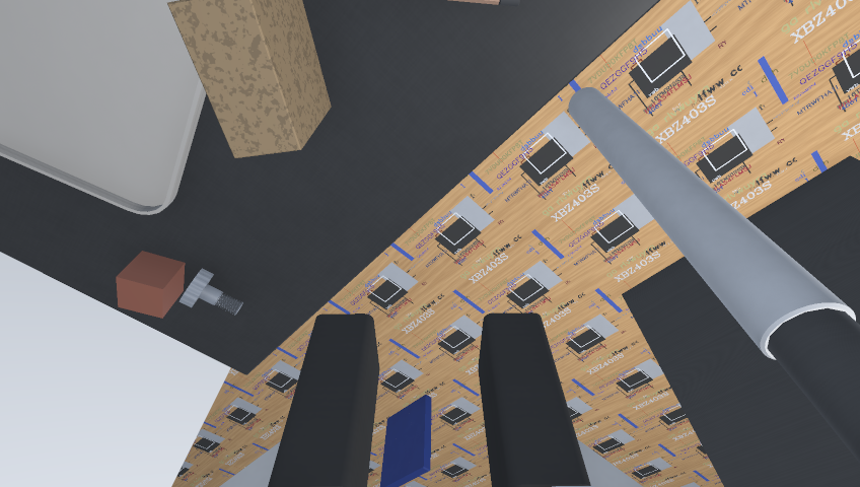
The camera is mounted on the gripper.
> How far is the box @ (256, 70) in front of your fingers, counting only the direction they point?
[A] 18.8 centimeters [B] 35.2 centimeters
A
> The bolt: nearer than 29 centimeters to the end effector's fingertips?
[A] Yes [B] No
B
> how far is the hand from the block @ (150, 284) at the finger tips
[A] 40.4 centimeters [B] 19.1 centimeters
A
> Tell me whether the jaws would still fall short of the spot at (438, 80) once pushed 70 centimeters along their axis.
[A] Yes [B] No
B
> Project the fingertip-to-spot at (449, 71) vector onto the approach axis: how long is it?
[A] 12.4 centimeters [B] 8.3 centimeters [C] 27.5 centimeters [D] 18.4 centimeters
C
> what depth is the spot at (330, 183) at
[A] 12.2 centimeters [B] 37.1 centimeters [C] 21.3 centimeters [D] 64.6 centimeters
B
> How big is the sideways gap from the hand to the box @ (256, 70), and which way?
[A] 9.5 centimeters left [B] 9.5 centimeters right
A
